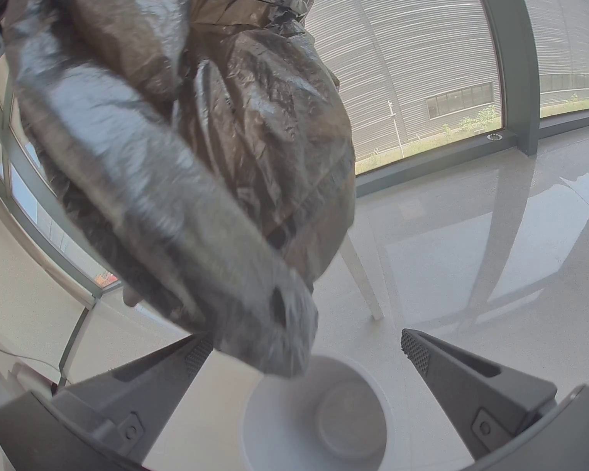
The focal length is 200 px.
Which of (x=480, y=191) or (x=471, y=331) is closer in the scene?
(x=471, y=331)

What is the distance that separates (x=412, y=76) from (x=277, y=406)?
1.030 metres

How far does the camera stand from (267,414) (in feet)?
0.879

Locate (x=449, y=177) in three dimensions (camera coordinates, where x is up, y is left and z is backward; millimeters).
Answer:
(231, -611, -640)

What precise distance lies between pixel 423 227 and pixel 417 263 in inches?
5.64

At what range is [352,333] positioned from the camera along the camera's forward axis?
0.478 metres

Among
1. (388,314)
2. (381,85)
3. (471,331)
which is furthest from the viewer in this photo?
(381,85)

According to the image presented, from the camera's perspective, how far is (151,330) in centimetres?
93.3

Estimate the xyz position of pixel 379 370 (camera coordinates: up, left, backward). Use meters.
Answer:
(-0.312, -0.193, -0.383)

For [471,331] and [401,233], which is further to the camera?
[401,233]

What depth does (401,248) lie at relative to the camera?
0.572m

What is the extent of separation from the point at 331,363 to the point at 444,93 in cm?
95.0

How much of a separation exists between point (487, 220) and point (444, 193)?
0.195 metres

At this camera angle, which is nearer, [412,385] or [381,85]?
[412,385]

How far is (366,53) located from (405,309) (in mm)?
825

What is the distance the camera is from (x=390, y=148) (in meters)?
0.747

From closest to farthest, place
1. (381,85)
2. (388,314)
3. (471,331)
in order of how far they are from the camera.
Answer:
(471,331) → (388,314) → (381,85)

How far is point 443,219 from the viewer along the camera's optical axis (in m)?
0.548

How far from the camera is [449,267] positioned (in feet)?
1.464

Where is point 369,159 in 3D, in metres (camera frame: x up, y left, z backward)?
(0.327, -0.322, -0.796)

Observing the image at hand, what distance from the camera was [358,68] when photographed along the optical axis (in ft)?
1.826

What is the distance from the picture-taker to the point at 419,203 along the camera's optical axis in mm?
643

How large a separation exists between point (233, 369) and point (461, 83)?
4.378ft
